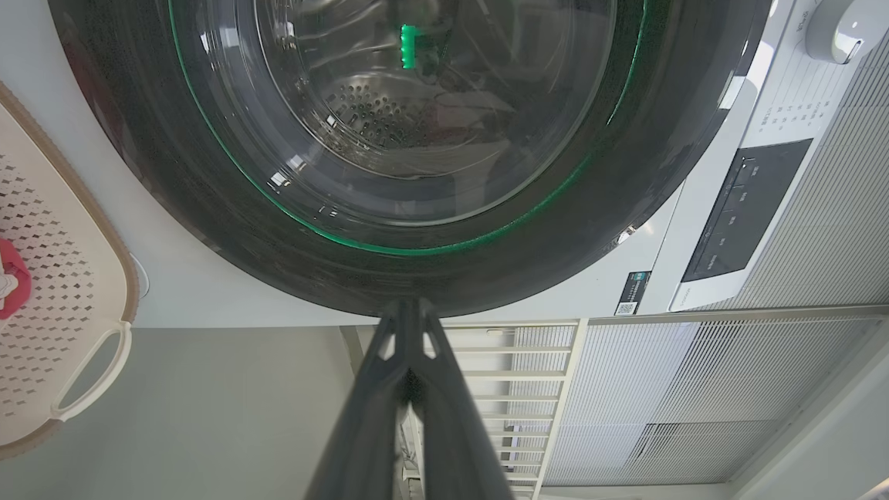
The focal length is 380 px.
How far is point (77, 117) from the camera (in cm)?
32.7
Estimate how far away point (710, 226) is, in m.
0.377
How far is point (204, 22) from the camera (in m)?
0.277
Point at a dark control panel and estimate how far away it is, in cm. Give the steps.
Position in the image: (747, 210)
Edges: (709, 278), (776, 143)
Span in pixels = sqrt((776 - 709)^2 + (278 - 143)^2) = 151 px
True span: about 15.6 cm
Distance = focal length * true span / span in pixels = 380 * 15.6 / 151 = 39.3 cm
